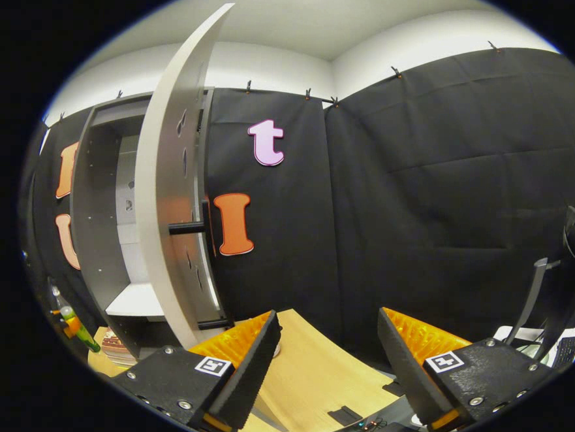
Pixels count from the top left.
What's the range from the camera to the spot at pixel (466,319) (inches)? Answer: 18.8
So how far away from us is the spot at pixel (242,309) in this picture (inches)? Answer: 37.8
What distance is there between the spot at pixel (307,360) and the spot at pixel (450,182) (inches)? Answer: 35.7
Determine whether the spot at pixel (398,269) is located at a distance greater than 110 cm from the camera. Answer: nope
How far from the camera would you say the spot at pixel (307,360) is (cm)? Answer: 59.7
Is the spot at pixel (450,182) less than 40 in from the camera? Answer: yep
